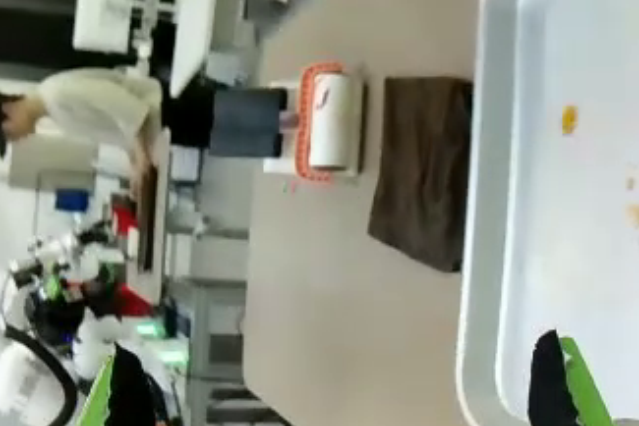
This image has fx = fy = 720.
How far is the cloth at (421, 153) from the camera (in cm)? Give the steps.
Real size: about 16.4 cm
Opposite edges: (414, 257), (427, 79)
Size in pixels = sqrt((427 - 414)^2 + (257 - 79)^2) = 178 px
Depth = focal length * real size / size in pixels = 720 * 16.4 / 178 = 66.3 cm
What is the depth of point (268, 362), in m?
1.082
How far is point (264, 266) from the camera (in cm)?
115.6
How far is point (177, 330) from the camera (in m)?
2.664
